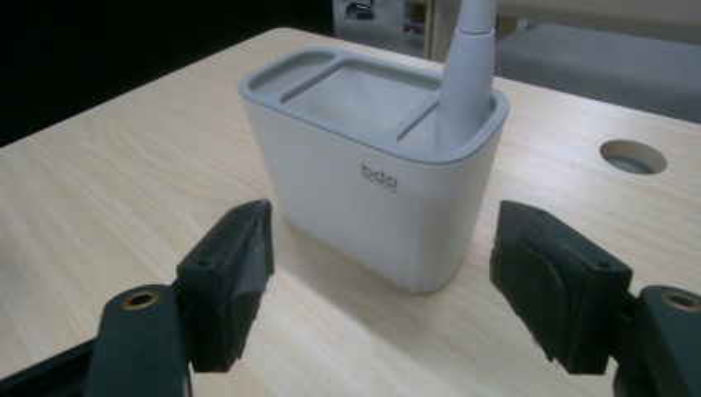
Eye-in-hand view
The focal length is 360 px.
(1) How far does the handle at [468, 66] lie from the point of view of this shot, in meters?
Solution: around 0.156 m
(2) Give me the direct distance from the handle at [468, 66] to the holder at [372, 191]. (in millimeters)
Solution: around 72 mm
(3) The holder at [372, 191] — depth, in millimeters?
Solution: around 181 mm
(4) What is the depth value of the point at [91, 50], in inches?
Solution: around 29.8 in
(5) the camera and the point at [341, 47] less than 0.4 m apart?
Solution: no
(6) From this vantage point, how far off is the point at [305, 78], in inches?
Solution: around 8.4 in
